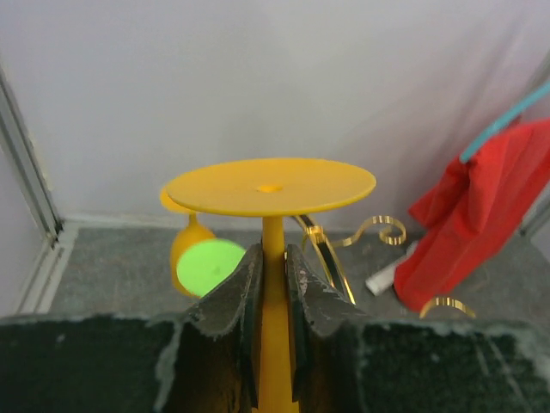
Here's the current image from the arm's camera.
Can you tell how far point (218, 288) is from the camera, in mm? 95 mm
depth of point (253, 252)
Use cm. 13.1 cm
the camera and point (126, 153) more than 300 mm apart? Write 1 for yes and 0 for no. 1
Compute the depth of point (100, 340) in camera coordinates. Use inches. 1.3 in
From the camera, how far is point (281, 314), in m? 0.123 m
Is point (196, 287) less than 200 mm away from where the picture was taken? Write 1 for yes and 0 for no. 0
